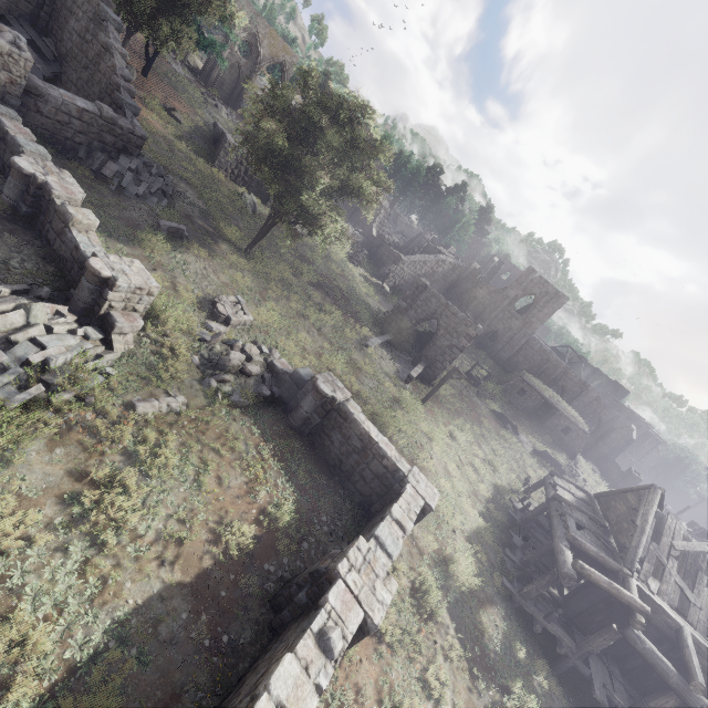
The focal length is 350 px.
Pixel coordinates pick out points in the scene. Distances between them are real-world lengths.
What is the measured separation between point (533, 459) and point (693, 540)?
13.5m

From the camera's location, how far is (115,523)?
7188 mm

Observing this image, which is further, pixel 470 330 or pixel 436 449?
pixel 470 330

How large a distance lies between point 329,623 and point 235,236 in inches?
767

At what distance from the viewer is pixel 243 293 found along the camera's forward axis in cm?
1709

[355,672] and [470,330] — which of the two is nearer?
[355,672]

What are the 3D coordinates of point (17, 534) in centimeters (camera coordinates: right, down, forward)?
(-573, 308, 602)

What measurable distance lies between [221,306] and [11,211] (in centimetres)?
661

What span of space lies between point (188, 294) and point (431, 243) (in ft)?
118

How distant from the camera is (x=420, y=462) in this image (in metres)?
16.6

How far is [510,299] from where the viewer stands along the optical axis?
4291cm

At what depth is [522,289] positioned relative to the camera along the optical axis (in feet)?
140

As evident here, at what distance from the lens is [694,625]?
1403cm

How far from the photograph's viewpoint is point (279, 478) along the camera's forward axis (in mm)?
10945

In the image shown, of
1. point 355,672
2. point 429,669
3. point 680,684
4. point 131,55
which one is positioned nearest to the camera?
point 355,672

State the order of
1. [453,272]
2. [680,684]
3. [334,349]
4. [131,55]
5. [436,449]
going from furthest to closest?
1. [453,272]
2. [131,55]
3. [334,349]
4. [436,449]
5. [680,684]

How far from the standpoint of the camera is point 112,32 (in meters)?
16.6

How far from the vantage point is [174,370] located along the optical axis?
11016 mm

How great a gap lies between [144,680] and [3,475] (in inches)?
173

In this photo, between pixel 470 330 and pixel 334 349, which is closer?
pixel 334 349

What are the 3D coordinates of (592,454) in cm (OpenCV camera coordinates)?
(2822, 1185, 4191)

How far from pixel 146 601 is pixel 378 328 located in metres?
21.4

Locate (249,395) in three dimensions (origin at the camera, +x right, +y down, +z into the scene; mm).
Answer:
(-3629, 1440, 12289)
